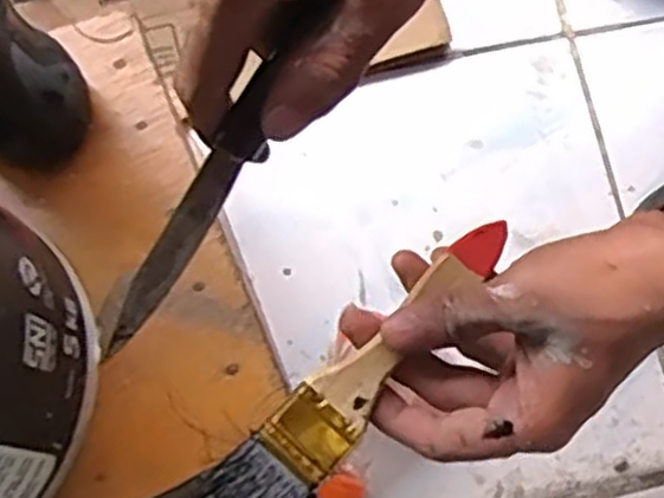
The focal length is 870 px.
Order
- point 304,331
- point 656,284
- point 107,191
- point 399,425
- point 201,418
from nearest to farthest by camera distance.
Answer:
point 656,284 < point 399,425 < point 201,418 < point 107,191 < point 304,331

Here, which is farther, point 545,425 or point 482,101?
point 482,101

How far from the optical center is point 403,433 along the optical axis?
34.3 centimetres

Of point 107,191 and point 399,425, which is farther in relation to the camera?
point 107,191

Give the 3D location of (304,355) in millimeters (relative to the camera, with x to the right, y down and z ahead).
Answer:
(-13, 62, 527)

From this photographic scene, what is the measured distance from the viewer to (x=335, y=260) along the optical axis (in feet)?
1.773

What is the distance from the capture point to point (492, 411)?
0.332 metres

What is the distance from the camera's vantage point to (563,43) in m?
0.559

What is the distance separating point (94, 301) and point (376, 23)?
0.201 m

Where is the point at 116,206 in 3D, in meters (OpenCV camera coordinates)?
(-0.095, -0.020, 0.422)

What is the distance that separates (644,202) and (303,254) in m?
0.209

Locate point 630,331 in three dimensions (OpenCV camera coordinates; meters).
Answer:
(0.106, 0.030, 0.300)

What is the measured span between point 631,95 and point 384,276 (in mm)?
202

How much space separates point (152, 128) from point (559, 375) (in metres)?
0.230

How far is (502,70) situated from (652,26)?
4.29 inches

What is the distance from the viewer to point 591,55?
0.556m

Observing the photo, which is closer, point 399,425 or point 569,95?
point 399,425

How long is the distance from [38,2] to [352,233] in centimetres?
25.9

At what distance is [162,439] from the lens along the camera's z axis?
386 millimetres

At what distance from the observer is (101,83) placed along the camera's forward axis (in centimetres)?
44.3

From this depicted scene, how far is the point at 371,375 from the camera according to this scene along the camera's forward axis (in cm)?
34.5

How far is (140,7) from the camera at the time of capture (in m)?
0.588

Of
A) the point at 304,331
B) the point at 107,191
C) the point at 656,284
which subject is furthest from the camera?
the point at 304,331
